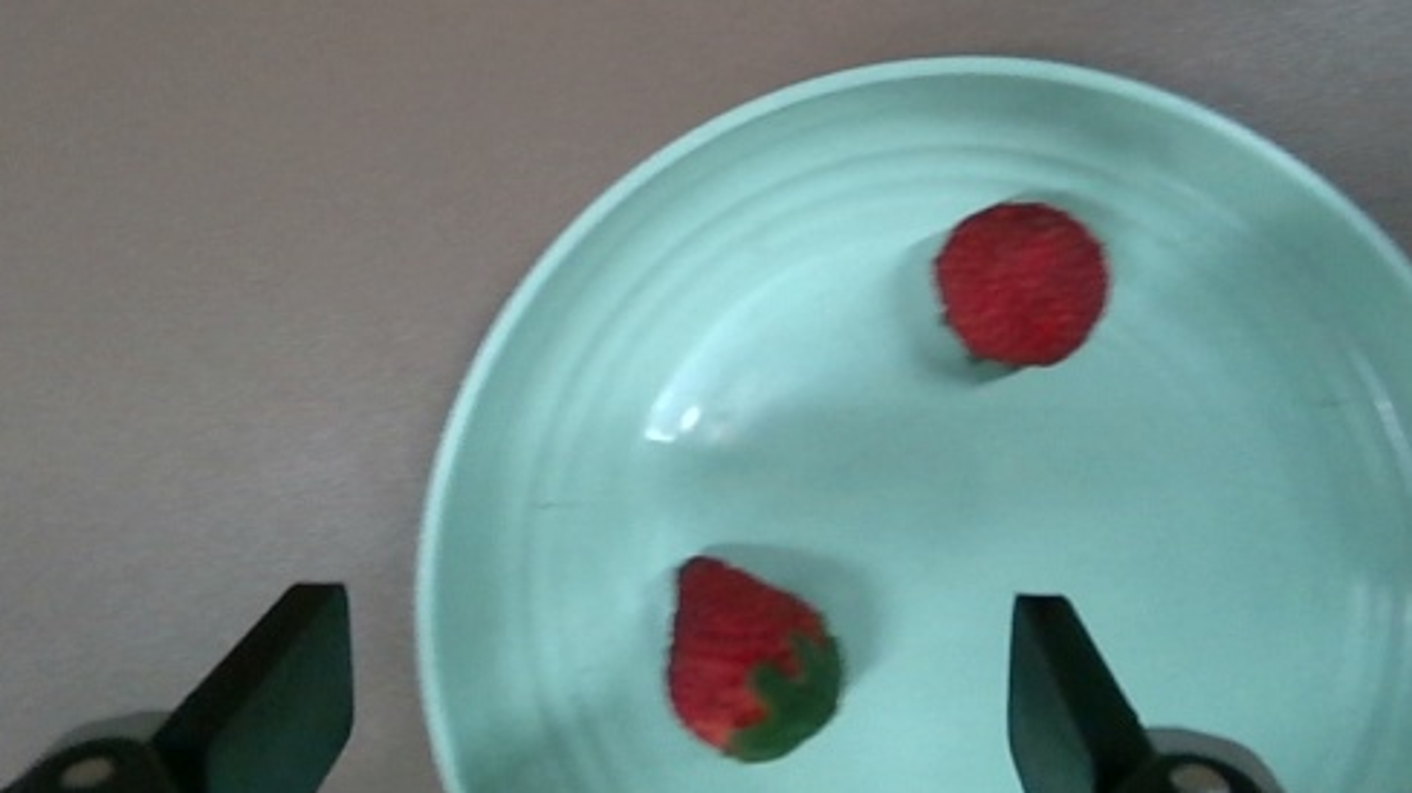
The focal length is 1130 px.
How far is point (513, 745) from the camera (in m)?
0.213
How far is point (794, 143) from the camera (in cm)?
21.2
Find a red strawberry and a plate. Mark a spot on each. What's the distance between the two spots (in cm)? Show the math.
Red strawberry: at (753, 661), depth ≈ 19.6 cm
Plate: at (1268, 487), depth ≈ 21.6 cm
Offset in the image plane ≈ 10.3 cm
Depth offset = 21.6 − 19.6 = 2.0 cm
Distance = √(offset in the image plane² + depth offset²) = √(10.3² + 2.0²) = 10.5 cm
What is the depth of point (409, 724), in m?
0.231
